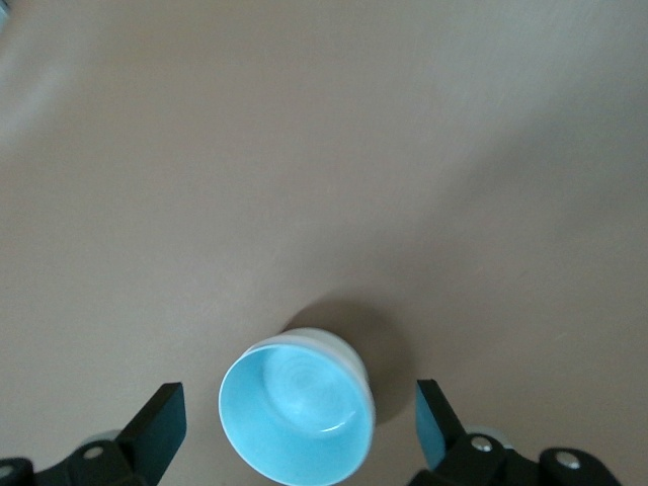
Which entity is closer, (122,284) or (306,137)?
(306,137)

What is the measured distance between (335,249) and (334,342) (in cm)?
7.2

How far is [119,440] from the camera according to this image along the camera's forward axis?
0.113m

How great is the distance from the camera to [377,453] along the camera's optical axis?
326mm

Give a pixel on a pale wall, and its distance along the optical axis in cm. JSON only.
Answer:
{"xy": [338, 343], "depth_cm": 29.7}

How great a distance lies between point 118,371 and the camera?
1.211 ft

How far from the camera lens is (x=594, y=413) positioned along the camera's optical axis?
11.11 inches

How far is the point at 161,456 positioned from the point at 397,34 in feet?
0.918

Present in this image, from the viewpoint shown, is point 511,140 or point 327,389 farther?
point 327,389

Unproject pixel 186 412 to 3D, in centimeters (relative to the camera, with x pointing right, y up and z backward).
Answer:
(-12.9, -15.5, -35.8)

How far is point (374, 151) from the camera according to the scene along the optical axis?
0.290 meters

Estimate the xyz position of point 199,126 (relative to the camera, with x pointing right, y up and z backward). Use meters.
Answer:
(-0.103, 0.097, -0.318)

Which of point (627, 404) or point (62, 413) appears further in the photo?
point (62, 413)

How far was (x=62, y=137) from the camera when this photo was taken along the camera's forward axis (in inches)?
13.52

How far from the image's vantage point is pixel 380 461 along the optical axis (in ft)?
1.072

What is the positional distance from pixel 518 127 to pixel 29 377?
1.650ft

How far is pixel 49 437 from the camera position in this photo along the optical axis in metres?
0.405

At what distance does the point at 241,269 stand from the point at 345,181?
115 mm
